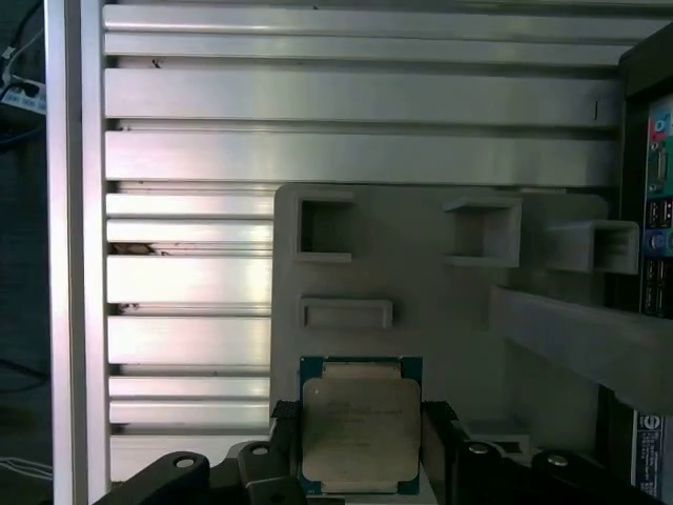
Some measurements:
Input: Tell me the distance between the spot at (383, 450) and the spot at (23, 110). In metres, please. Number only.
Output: 1.270
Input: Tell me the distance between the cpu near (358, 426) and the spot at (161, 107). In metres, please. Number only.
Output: 0.229
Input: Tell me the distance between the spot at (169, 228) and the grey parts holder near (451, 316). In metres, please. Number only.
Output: 0.191
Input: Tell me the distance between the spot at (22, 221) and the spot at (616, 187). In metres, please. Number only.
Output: 1.274
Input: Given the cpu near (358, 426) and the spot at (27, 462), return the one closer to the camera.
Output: cpu near (358, 426)
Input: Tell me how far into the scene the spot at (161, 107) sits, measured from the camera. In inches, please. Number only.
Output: 10.4
